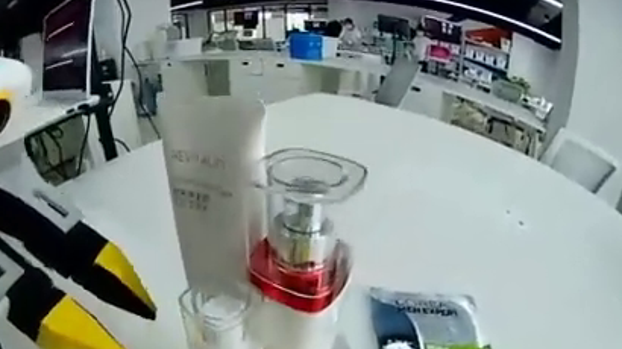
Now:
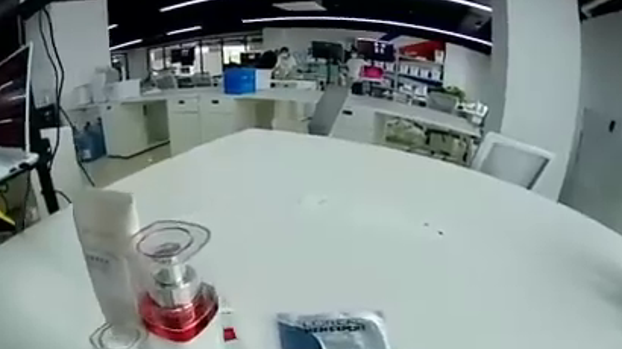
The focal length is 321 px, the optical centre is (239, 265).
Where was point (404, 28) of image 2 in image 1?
[471, 11]
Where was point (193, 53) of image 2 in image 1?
[256, 18]
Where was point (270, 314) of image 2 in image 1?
[363, 288]
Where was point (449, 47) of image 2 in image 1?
[516, 37]
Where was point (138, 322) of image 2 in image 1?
[248, 281]
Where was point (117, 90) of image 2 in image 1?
[178, 47]
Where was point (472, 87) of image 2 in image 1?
[537, 81]
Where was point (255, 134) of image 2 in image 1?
[329, 97]
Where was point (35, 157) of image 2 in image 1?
[96, 99]
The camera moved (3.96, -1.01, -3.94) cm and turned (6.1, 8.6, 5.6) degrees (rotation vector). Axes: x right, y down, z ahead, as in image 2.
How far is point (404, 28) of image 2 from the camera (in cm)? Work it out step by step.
Same point in image 1: (471, 11)
Lens distortion: too large to triangulate
Estimated depth ≈ 378.9 cm
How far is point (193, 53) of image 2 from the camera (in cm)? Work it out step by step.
Same point in image 1: (256, 18)
Lens distortion: too large to triangulate
Estimated depth ≈ 469.6 cm
